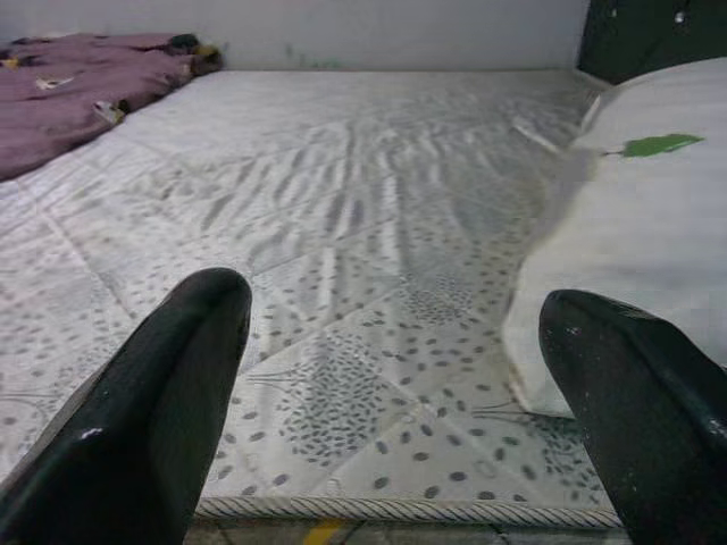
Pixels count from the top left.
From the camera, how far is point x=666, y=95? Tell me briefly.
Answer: Along the camera's viewing axis, point x=666, y=95 is 0.375 m out.
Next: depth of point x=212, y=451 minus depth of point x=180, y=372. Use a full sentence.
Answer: The depth of point x=212, y=451 exceeds that of point x=180, y=372 by 0.020 m.
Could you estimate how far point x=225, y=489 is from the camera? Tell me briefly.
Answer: The camera's distance to point x=225, y=489 comes out to 0.244 m.
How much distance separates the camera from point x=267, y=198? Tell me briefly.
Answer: Looking through the camera, point x=267, y=198 is about 0.578 m away.
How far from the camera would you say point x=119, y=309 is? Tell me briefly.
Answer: The camera's distance to point x=119, y=309 comes out to 0.380 m.
